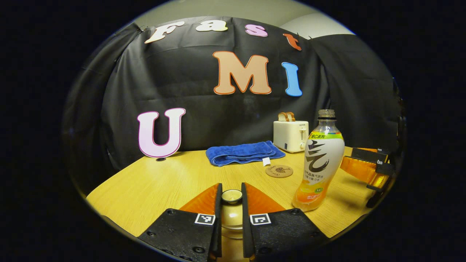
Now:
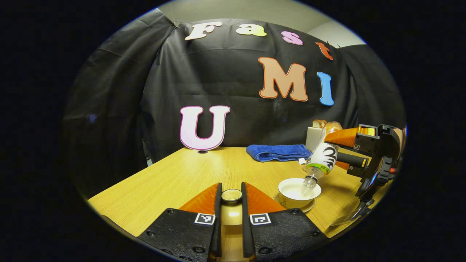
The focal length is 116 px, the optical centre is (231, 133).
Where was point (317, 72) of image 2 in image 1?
[282, 63]
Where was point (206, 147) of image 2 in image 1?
[164, 154]
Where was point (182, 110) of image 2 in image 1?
[139, 117]
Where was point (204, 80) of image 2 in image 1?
[158, 83]
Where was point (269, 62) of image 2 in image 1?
[226, 56]
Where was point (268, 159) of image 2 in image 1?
[227, 162]
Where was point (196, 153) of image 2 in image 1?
[154, 161]
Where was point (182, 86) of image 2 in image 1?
[138, 91]
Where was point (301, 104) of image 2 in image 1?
[264, 97]
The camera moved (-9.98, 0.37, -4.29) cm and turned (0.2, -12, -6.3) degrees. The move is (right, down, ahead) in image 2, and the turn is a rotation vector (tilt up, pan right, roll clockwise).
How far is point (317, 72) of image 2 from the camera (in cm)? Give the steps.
Match in image 1: (282, 63)
Lens distortion: too large to triangulate
Depth ≈ 57.6 cm
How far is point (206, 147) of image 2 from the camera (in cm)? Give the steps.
Match in image 1: (164, 154)
Lens distortion: too large to triangulate
Depth ≈ 62.9 cm
